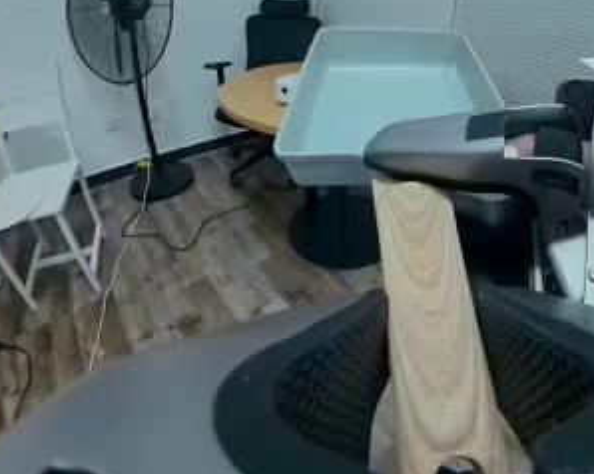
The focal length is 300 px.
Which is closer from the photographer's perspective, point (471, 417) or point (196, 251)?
point (471, 417)

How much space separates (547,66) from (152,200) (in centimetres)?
200.8

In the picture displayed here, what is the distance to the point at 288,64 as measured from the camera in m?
1.325

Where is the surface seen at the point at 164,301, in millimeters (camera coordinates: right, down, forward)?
(-504, 253, 1245)

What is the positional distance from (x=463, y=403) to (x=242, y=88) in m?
1.114

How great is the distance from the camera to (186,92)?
186.0cm

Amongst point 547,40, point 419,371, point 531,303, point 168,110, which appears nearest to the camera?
point 531,303

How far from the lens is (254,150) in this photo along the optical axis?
6.520 ft

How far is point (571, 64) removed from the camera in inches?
25.11

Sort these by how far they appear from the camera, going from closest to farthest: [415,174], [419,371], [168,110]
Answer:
[419,371] < [415,174] < [168,110]

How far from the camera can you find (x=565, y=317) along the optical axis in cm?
5.7

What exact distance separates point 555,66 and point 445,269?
3.970 ft

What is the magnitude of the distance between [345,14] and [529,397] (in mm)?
1922

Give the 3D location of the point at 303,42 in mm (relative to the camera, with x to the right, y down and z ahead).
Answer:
(-37, -1185, 1683)

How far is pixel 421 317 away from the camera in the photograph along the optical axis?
0.100m

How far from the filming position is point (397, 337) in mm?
100

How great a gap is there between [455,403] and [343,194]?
1085mm

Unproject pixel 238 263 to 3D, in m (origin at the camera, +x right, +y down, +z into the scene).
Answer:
(-0.244, 0.113, 1.373)

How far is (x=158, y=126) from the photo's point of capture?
75.46 inches

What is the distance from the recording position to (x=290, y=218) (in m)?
1.572

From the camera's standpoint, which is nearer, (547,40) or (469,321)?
(469,321)
